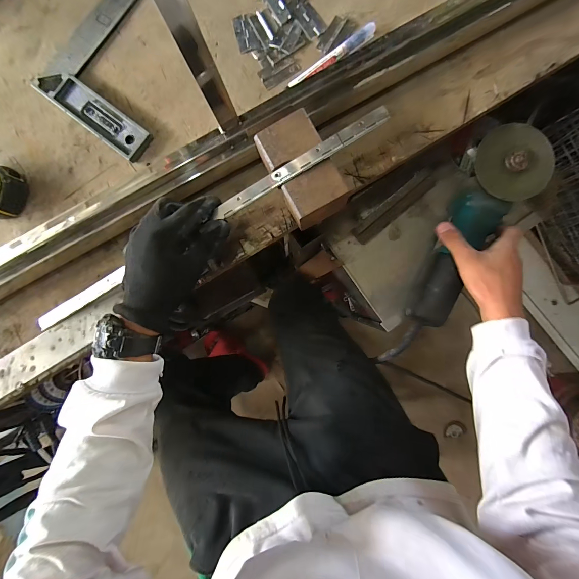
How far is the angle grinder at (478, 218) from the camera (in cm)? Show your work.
Opposite edges: (545, 135), (376, 362)
True size ≈ 42.2 cm
Size in pixels = √((545 − 376)² + (362 − 135)²) = 283 px
Focal length ≈ 290 px
Distance from the camera = focal length × true size / size in pixels = 290 × 42.2 / 283 = 43.2 cm
